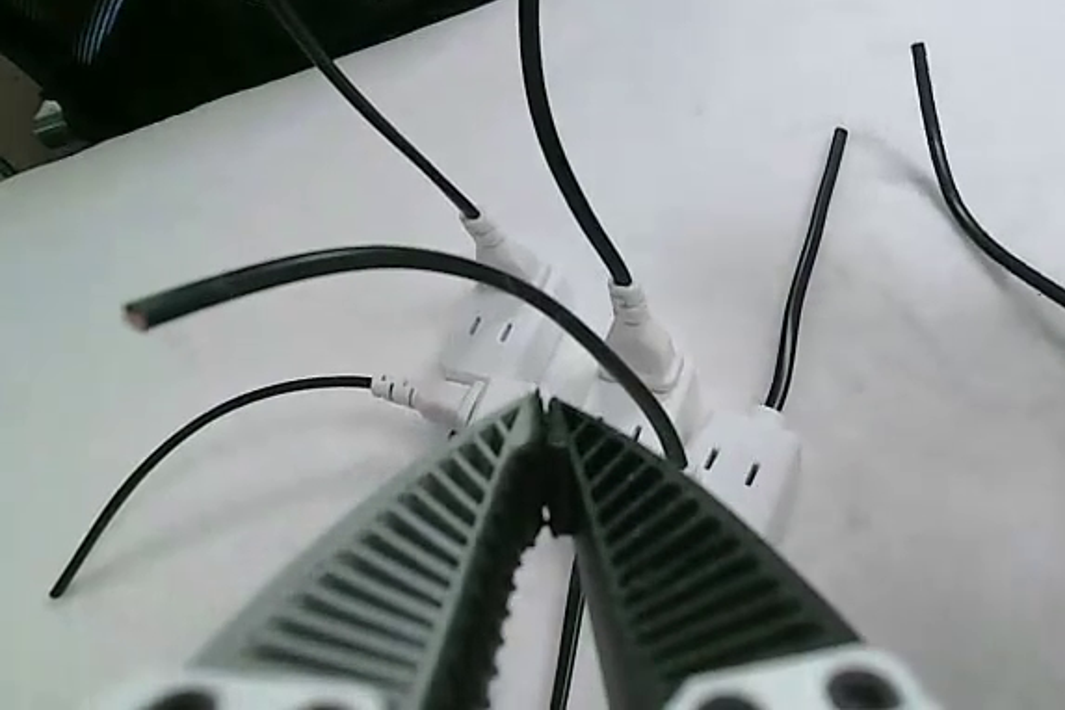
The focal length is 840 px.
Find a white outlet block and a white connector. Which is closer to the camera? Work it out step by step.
White outlet block: pixel (502, 339), depth ≈ 24.1 cm
White connector: pixel (746, 458), depth ≈ 21.4 cm
Compare the depths: 21.4 < 24.1
Closer to the camera: white connector
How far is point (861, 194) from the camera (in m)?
0.261
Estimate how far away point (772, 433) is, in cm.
21.7
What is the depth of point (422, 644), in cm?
8.4
